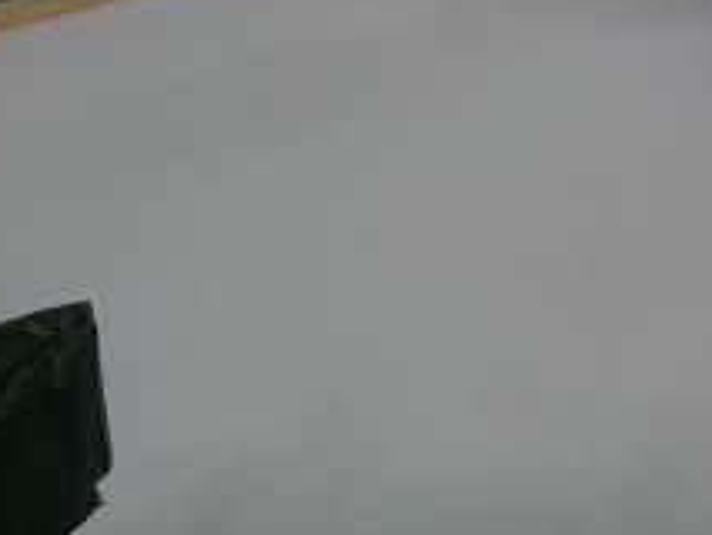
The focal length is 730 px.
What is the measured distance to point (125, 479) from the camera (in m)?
0.18

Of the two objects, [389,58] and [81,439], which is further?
[389,58]

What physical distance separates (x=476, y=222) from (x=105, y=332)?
0.12 metres

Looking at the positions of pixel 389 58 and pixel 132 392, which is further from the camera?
pixel 389 58

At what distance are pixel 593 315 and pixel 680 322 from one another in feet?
0.09

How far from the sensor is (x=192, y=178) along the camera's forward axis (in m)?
0.28

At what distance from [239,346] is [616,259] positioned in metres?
0.12

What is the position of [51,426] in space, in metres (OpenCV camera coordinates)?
(-0.032, 0.017, 0.076)

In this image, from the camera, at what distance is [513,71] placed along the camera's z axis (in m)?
0.33

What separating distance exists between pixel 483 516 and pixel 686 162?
6.86 inches

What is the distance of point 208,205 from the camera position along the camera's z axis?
0.26 meters

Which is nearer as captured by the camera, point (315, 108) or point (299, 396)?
point (299, 396)

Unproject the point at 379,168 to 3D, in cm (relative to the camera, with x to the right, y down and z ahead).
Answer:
(0.9, -3.7, 27.7)

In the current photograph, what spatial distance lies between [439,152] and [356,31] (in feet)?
0.38

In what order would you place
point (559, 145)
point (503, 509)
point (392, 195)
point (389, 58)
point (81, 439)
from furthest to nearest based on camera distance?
point (389, 58), point (559, 145), point (392, 195), point (503, 509), point (81, 439)

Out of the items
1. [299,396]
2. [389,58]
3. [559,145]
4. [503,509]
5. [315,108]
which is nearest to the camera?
[503,509]

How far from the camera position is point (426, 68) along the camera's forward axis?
0.34m

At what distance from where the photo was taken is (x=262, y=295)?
0.750 feet

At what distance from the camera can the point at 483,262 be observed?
0.775 ft

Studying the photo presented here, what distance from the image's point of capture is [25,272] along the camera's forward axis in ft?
0.79

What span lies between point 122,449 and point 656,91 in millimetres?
261

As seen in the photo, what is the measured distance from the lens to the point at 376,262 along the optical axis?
23.8 cm

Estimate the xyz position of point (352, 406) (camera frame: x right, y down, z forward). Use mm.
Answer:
(-1, 38, 195)
